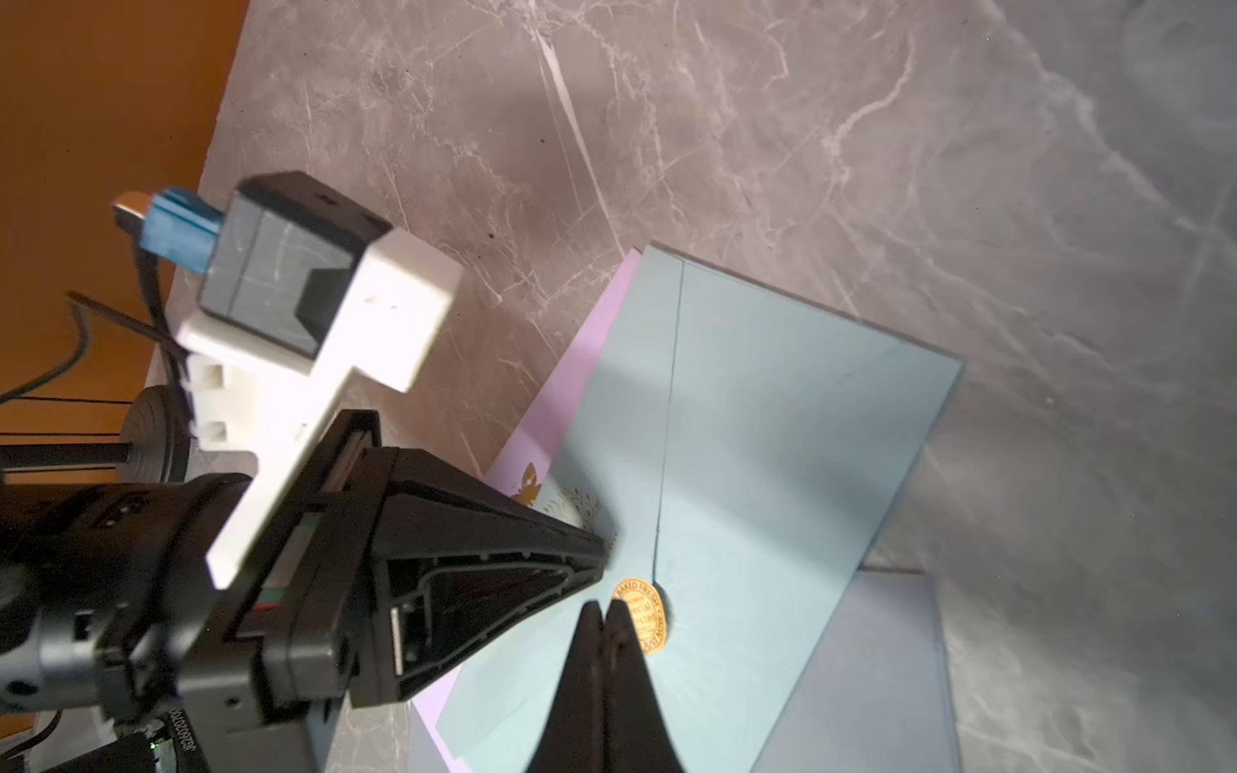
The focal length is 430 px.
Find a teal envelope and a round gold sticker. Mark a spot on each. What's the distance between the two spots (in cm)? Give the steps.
Teal envelope: at (757, 411), depth: about 15.2 cm
Round gold sticker: at (646, 607), depth: about 16.0 cm
Gap across the image: about 7.8 cm
Depth gap = 16.0 - 15.2 = 0.8 cm
Straight-line distance = sqrt(gap across the image^2 + depth gap^2) = sqrt(7.8^2 + 0.8^2) = 7.8 cm
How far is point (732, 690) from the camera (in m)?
0.145
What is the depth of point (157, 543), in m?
0.119
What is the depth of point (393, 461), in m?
0.147
